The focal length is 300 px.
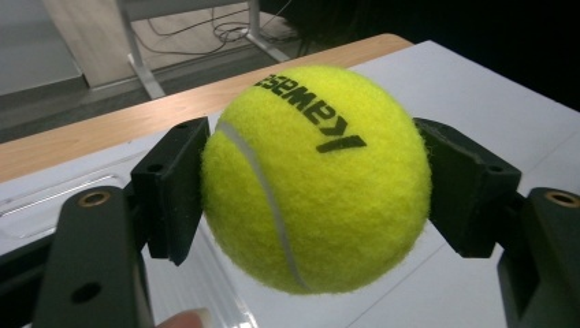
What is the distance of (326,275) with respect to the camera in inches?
3.09

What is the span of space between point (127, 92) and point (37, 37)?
16.18 inches

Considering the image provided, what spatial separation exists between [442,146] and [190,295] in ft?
0.725

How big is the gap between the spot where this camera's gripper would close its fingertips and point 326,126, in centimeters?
3.2

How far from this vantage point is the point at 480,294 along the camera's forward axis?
0.851 ft

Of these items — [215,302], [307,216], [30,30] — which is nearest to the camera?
[307,216]

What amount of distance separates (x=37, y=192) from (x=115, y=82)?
1.550 meters

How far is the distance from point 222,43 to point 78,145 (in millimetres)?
1840

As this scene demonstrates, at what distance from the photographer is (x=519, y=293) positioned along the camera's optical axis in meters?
0.068

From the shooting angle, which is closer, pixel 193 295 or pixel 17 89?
pixel 193 295

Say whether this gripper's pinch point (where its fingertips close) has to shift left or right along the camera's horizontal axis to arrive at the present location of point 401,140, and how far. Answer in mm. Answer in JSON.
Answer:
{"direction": "right", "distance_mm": 26}

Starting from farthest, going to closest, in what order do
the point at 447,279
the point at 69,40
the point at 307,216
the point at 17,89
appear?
the point at 69,40, the point at 17,89, the point at 447,279, the point at 307,216

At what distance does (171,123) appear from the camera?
0.411 m

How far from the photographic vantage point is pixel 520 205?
3.05 inches

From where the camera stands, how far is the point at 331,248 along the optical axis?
74 mm

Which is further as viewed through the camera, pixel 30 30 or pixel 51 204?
pixel 30 30

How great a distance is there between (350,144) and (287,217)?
0.025 m

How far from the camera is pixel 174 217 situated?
0.261 feet

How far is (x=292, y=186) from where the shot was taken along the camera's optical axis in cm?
7.4

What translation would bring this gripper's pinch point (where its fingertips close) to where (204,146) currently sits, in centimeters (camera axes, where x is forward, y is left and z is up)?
(-0.5, 3.4, 0.1)

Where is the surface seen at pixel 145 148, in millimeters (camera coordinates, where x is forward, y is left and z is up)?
(344, 168, 19)

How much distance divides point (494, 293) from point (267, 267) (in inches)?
10.74

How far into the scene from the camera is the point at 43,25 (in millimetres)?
1309

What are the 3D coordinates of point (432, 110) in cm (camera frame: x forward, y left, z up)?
(44.8, -21.6, 8.2)

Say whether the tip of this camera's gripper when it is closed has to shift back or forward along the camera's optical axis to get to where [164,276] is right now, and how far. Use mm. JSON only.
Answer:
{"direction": "forward", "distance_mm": 136}

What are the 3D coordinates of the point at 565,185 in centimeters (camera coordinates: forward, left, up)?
(36.3, -33.9, -2.6)

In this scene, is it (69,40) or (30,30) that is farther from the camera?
(69,40)
